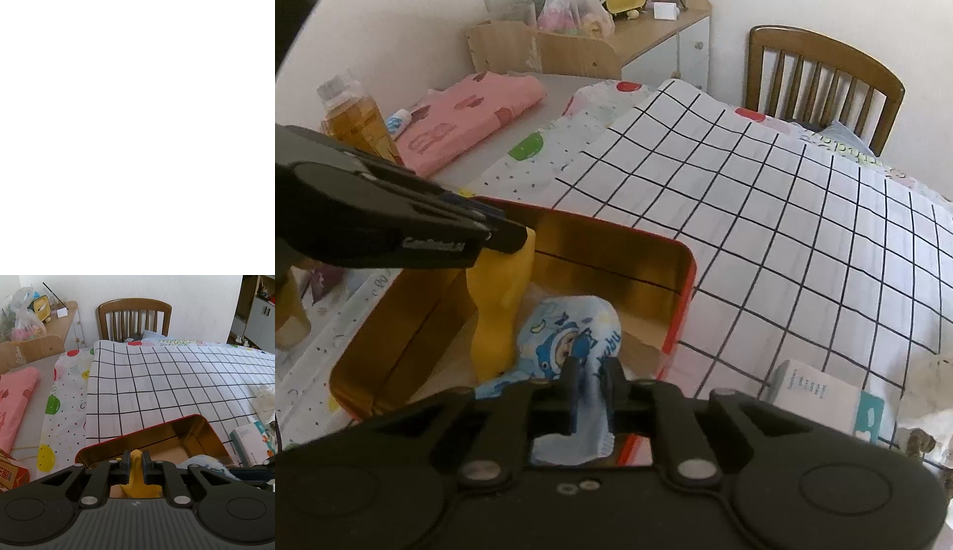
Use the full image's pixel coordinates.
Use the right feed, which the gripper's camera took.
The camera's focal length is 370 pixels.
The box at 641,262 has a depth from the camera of 10.0 in.
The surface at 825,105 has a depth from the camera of 32.0 in.
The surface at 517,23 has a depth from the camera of 20.1 in.
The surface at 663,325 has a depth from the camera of 10.2 in.
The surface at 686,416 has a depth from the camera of 3.0 in.
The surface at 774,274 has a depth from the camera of 11.0 in.
